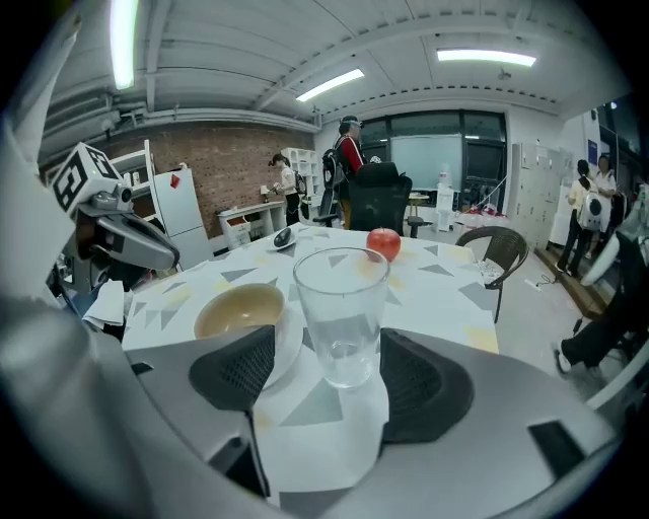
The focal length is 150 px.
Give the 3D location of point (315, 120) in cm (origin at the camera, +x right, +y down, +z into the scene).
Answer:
(-28.9, -353.9, 330.3)

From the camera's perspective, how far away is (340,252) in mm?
117

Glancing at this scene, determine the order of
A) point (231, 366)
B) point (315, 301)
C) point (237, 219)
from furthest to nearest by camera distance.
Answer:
point (237, 219)
point (315, 301)
point (231, 366)

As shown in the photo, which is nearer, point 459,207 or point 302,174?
point 459,207

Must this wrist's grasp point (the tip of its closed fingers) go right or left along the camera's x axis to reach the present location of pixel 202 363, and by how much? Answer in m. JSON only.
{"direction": "left", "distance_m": 0.040}

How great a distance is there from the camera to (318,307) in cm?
8.0

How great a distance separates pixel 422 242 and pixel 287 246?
1.389 feet

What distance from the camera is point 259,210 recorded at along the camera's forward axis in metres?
2.683

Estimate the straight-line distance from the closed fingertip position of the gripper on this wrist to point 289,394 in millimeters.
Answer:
94

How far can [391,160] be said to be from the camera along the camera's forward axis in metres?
3.132

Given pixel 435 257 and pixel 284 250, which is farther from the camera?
pixel 284 250

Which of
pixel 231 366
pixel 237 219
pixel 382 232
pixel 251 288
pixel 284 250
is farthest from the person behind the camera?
pixel 237 219

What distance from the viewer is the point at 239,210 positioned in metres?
2.454

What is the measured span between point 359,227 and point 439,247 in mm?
888

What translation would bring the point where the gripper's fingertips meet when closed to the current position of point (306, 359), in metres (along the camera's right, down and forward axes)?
(-0.016, 0.070, 0.050)

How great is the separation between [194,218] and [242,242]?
913 mm

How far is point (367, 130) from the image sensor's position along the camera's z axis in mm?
3165

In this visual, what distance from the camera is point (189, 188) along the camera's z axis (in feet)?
5.262

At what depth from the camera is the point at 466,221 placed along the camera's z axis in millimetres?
2224

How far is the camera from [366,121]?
121.22 inches

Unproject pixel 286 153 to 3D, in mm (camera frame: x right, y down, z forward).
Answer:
(-929, -2311, 3117)

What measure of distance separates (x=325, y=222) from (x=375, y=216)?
43.1cm

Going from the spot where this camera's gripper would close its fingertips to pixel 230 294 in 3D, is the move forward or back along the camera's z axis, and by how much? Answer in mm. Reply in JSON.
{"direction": "forward", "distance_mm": 95}

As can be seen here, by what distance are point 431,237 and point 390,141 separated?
8.012ft

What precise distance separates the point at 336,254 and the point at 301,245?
388 mm

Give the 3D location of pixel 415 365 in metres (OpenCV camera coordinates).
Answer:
(0.037, 0.047, 0.051)

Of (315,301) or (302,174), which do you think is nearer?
(315,301)
